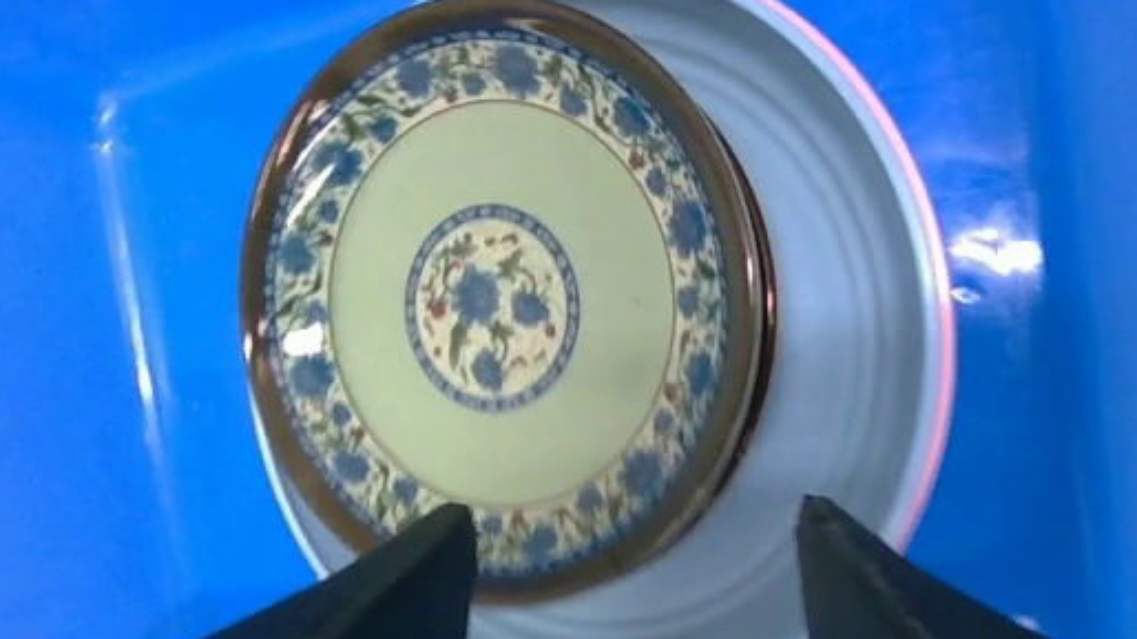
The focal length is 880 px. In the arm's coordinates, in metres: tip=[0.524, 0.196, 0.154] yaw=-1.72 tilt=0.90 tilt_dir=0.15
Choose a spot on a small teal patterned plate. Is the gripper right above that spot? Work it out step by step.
Small teal patterned plate: at (507, 306)
Going straight down, the gripper lands at: (739, 478)
Gap right in the image ≈ -0.061 m
Gap up in the image ≈ 0.043 m
Image right, in the arm's axes = (cos(yaw), sin(yaw)) = (cos(-1.72), sin(-1.72)) = (-0.149, -0.989)
Image up, in the arm's axes = (-sin(yaw), cos(yaw)) = (0.989, -0.149)
Move = gap right × image right + gap up × image up = -0.061 × (-0.149, -0.989) + 0.043 × (0.989, -0.149) = (0.052, 0.054) m
Goal = tip + move = (0.524, 0.196) + (0.052, 0.054) = (0.576, 0.250) m
Length of the move = √(0.052² + 0.054²) = 0.075 m
Lined up (within 0.02 m)? 0.075 ≥ 0.02, so no
